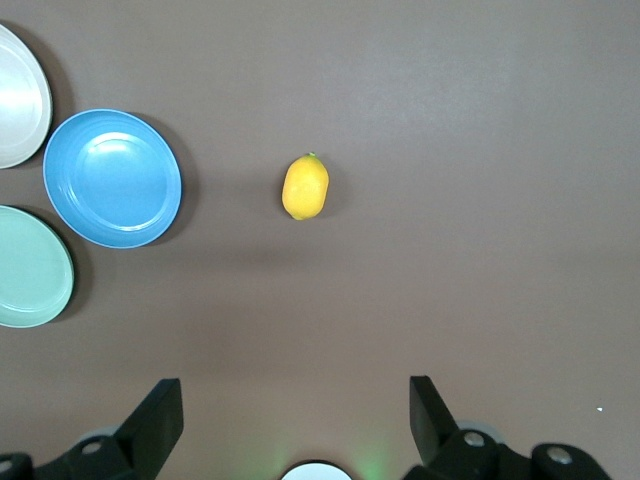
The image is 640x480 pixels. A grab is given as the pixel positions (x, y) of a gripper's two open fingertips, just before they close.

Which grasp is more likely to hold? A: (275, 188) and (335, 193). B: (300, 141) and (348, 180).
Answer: A

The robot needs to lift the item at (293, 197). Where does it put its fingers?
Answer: [[278, 181], [333, 193]]

